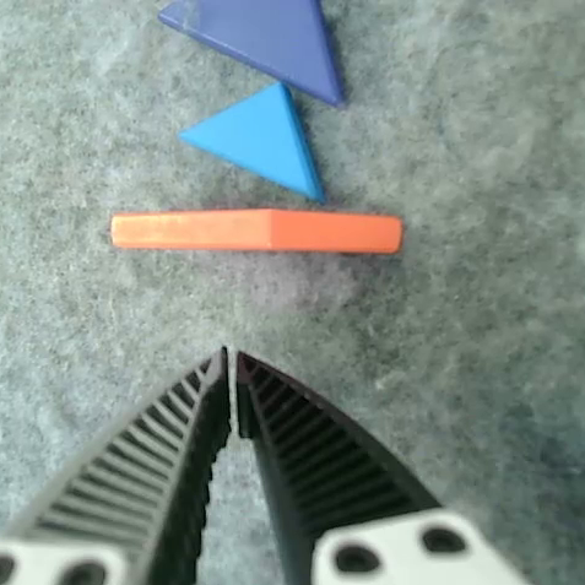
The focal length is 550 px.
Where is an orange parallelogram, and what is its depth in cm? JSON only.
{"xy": [256, 231], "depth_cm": 13.7}
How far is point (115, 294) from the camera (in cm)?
19.3
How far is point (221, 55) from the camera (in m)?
0.18
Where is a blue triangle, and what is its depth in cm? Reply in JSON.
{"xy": [256, 137], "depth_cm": 16.6}
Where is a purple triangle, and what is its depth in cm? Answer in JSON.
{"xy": [261, 34], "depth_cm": 16.6}
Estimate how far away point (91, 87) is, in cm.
20.0
